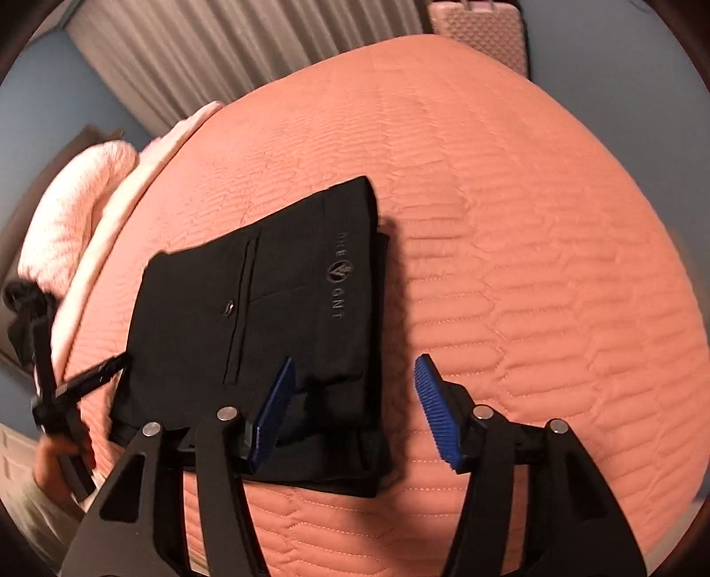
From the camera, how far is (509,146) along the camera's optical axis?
24.3 cm

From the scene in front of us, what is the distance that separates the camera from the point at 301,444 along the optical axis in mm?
137

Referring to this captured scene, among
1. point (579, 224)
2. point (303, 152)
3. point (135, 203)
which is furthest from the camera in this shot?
point (135, 203)

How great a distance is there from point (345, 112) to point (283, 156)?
14.6 centimetres

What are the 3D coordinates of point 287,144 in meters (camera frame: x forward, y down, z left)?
(0.431, -0.261, 0.119)

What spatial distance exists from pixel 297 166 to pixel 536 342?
36.6 cm

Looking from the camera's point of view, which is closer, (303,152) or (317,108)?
(303,152)

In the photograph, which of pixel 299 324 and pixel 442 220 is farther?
pixel 442 220

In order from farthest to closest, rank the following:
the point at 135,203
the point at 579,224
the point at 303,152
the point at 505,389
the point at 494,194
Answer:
1. the point at 135,203
2. the point at 303,152
3. the point at 494,194
4. the point at 579,224
5. the point at 505,389

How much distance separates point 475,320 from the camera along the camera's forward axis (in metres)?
0.17

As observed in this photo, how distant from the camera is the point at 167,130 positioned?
1.48 meters

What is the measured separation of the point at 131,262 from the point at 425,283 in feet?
2.04

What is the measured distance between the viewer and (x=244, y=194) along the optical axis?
1.261 ft

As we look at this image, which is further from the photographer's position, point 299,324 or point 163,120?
point 163,120

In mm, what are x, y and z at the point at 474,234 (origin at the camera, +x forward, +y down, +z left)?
(203, -45, -97)

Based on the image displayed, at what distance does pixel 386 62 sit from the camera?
0.56 meters

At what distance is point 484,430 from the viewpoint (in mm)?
68

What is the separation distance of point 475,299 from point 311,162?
29.5 centimetres

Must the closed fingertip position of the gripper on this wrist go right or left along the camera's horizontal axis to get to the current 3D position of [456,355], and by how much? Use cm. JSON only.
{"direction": "right", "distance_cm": 6.4}

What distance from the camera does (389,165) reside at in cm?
28.9

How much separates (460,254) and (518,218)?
0.212ft

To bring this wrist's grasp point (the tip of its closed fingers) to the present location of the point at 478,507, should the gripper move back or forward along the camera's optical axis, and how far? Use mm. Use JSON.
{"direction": "back", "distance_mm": 88}

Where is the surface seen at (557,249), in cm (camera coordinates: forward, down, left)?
(16.9, -3.1, -15.7)

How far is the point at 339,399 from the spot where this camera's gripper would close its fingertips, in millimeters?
22

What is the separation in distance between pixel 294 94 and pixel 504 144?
0.65 m

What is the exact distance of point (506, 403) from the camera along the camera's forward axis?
13.5cm

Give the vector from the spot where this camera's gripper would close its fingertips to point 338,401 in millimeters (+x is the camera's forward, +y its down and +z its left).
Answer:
(5, 21, 9)
